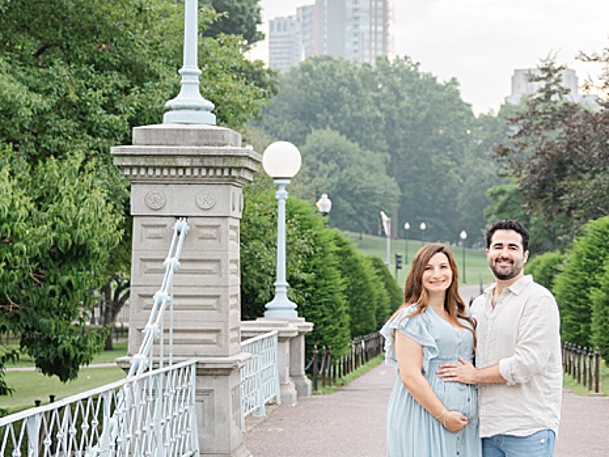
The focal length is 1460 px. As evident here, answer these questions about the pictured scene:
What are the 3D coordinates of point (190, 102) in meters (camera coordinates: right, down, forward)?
(-0.87, -0.96, 11.31)

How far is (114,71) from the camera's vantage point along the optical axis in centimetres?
2050

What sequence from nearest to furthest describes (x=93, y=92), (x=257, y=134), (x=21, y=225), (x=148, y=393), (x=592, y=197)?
1. (x=148, y=393)
2. (x=21, y=225)
3. (x=93, y=92)
4. (x=592, y=197)
5. (x=257, y=134)

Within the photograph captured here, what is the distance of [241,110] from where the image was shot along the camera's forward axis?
24.5 metres

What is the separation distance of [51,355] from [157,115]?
5698 millimetres

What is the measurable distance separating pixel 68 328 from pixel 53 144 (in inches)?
181

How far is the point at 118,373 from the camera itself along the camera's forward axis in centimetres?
3042

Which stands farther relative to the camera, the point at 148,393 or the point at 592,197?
the point at 592,197

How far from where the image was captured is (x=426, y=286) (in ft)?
19.5

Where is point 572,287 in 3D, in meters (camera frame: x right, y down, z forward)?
(5.29, 1.17, 28.49)

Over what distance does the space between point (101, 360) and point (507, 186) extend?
917 inches

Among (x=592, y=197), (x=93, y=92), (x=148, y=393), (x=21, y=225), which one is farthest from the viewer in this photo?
(x=592, y=197)

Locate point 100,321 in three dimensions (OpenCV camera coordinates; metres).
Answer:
(-7.13, 3.26, 52.48)

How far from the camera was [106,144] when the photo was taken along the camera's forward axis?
64.7ft

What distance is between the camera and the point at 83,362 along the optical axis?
51.9ft

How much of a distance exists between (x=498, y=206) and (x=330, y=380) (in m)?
26.4

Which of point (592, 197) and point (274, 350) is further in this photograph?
point (592, 197)

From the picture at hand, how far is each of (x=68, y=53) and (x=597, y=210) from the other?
13469mm

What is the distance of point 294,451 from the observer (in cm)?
1223

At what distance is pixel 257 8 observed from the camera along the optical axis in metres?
45.8

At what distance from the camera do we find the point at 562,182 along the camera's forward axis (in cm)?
3034

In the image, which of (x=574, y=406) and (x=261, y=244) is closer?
(x=574, y=406)

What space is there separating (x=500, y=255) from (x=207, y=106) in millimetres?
5712
